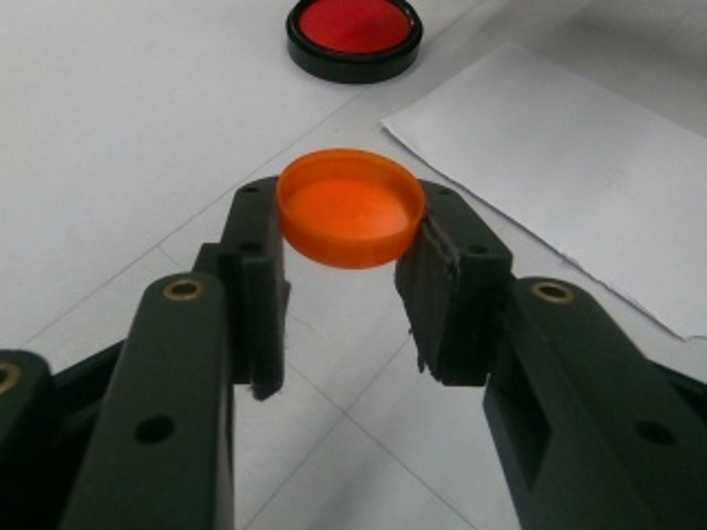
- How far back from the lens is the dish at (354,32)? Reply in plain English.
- Estimated at 23.7 centimetres.
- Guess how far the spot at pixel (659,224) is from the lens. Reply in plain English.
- I'd estimate 19.9 centimetres.
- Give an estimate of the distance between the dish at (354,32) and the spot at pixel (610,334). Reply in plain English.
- I get 21.0 centimetres.
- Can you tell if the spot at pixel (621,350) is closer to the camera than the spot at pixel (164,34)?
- yes
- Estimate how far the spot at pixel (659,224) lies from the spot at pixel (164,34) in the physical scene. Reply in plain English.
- The distance is about 25.0 centimetres.
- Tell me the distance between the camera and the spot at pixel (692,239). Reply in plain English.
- It's roughly 19.6 centimetres from the lens.
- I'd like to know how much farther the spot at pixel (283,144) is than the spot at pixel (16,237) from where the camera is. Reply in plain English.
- Roughly 3.9 centimetres farther from the camera.
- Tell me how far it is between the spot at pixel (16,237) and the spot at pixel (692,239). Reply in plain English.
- That's roughly 25.8 centimetres.
